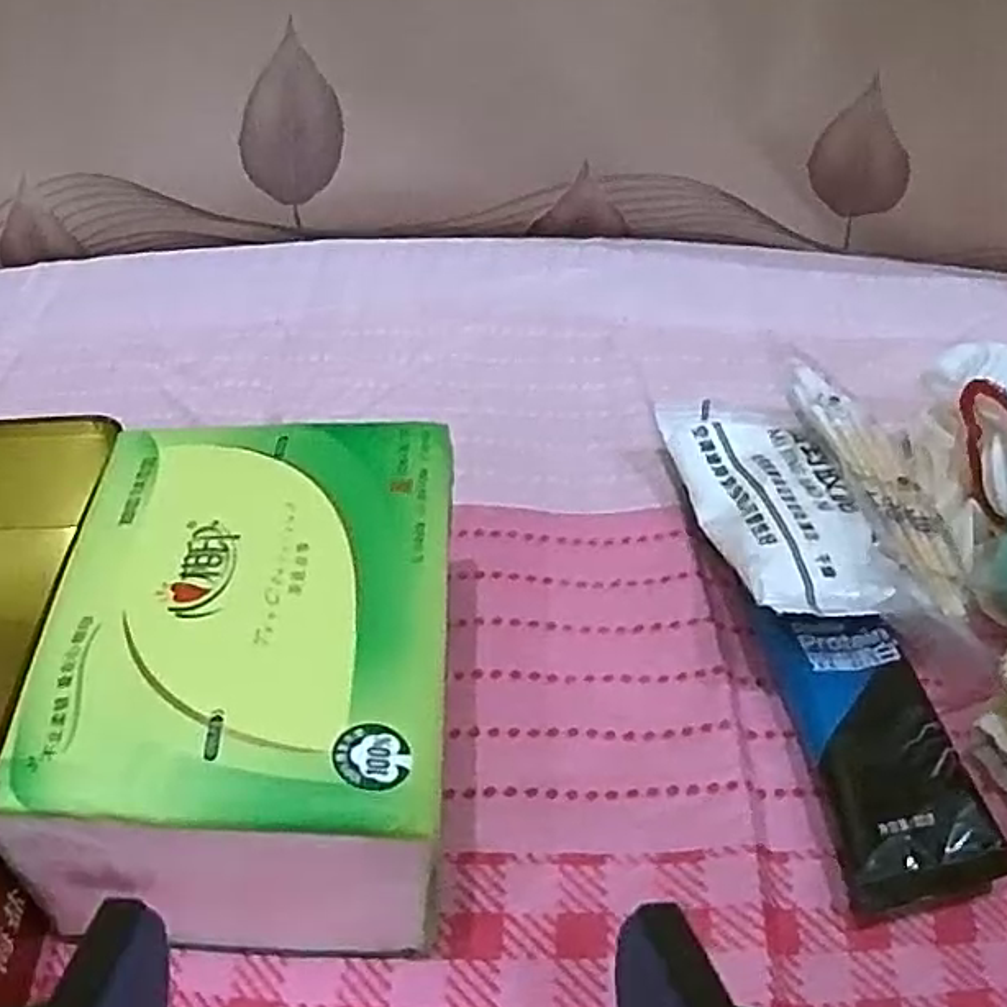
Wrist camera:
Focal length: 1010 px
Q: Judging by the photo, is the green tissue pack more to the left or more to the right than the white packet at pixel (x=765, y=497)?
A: Left
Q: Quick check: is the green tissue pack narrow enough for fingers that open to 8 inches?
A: Yes
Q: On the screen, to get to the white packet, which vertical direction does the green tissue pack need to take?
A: Up
